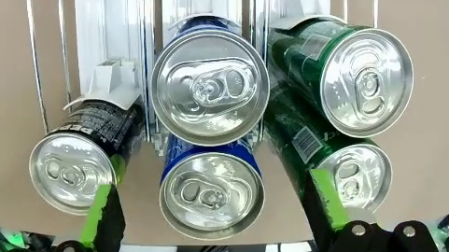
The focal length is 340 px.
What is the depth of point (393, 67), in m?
0.135
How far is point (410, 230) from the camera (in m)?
0.084
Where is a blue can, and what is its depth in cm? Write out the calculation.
Pixel: (210, 85)
Edges: (150, 86), (269, 86)
Apparent span = 269 - 150 = 119 px
Actual span ≈ 5.0 cm
Distance from the camera = focal length * actual span / apparent span = 340 * 5.0 / 119 = 14.3 cm
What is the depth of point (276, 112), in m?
0.239
